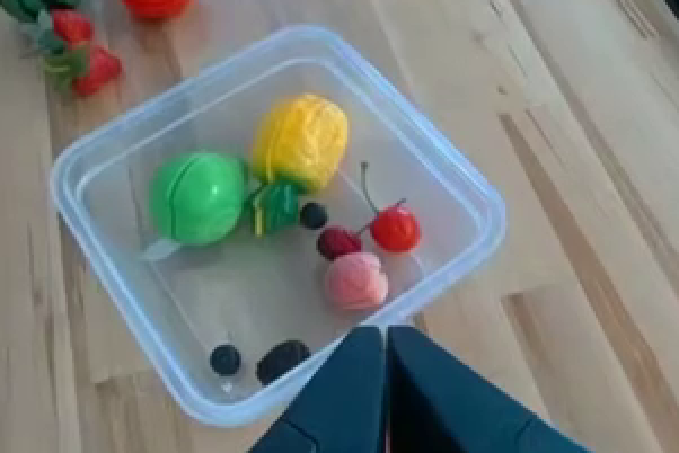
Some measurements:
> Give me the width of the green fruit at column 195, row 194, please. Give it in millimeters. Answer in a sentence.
For the green fruit at column 195, row 194, the width is 53 mm.
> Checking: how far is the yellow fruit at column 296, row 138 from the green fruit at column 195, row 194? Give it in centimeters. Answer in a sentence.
The direct distance between the yellow fruit at column 296, row 138 and the green fruit at column 195, row 194 works out to 6.1 cm.
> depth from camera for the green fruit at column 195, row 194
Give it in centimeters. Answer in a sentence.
The depth of the green fruit at column 195, row 194 is 38.2 cm.
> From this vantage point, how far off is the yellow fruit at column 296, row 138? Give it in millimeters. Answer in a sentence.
Along the camera's viewing axis, the yellow fruit at column 296, row 138 is 391 mm out.
